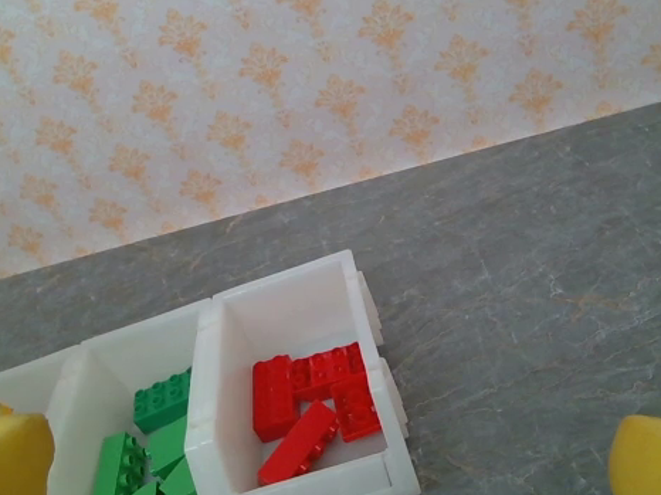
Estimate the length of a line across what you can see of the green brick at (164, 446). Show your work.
Actual span ≈ 3.8 cm
Opposite edges: (162, 477), (167, 425)
Span in the image = √((167 - 162)² + (477 - 425)²) = 52 px
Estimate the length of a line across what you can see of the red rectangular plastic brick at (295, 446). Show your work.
Actual span ≈ 2.3 cm
Opposite edges: (285, 438), (313, 460)
Span in the image = √((313 - 285)² + (460 - 438)²) = 36 px
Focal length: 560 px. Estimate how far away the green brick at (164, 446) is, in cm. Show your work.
Distance = focal length × actual span / span in the image = 560 × 3.8 / 52 = 40.9 cm
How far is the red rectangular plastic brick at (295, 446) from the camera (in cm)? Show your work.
Distance = focal length × actual span / span in the image = 560 × 2.3 / 36 = 35.8 cm
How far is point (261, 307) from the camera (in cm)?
44.4
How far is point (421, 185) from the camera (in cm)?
62.4
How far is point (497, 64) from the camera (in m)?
0.61
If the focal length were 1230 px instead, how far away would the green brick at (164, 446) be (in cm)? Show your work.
Distance = focal length × actual span / span in the image = 1230 × 3.8 / 52 = 89.9 cm
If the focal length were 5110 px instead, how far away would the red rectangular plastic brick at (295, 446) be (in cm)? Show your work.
Distance = focal length × actual span / span in the image = 5110 × 2.3 / 36 = 326.5 cm
